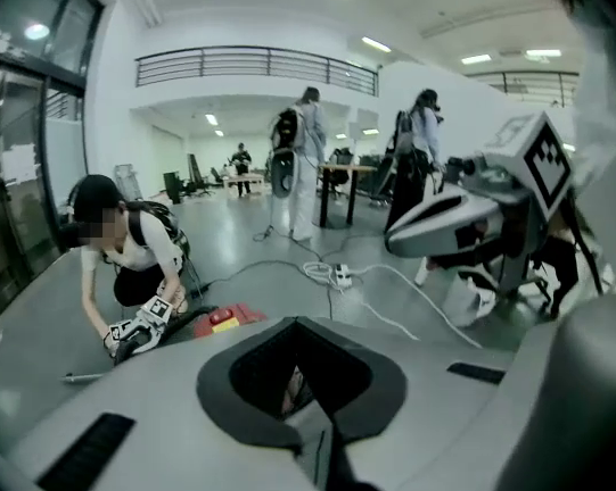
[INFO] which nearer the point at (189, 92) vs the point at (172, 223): the point at (172, 223)
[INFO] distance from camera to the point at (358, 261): 148 cm
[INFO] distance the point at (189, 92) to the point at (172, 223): 370 cm
